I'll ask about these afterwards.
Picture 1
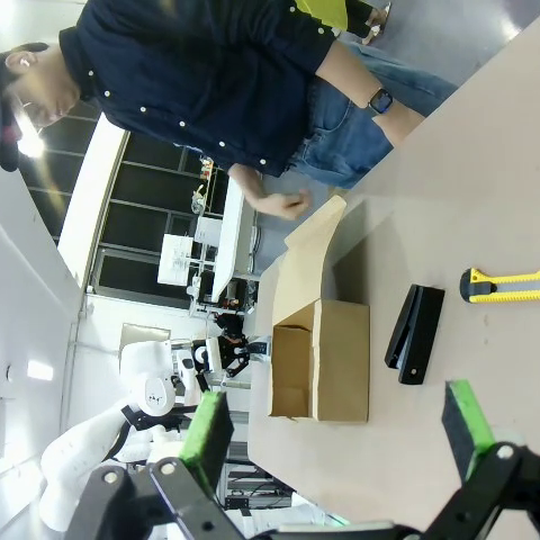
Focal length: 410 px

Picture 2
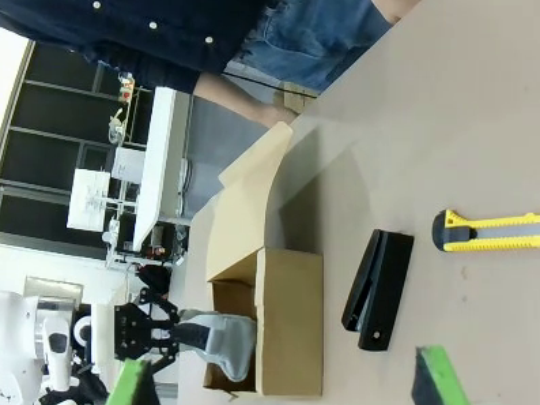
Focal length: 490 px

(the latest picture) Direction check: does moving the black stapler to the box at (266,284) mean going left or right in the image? Left.
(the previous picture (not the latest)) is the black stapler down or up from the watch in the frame Down.
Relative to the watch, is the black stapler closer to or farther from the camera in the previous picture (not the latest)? Closer.
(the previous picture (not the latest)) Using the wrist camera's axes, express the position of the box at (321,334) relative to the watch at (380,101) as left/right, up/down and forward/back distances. Left by 11 centimeters, down by 40 centimeters, back by 10 centimeters.
